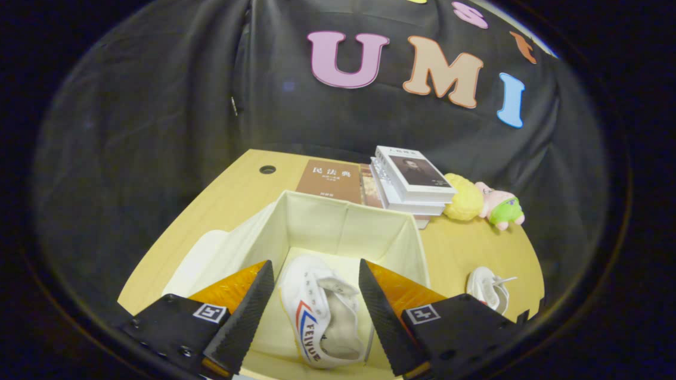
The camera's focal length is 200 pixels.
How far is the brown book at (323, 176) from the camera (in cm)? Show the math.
Physical size ≈ 16.2 cm
Edge pixels: (303, 173), (359, 184)
Size in pixels = √((359 - 303)² + (184 - 173)²) = 57 px
Depth = focal length · physical size / size in pixels = 200 · 16.2 / 57 = 56.8 cm
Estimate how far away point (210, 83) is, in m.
0.576
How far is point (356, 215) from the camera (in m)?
0.279
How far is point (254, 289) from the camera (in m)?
0.097
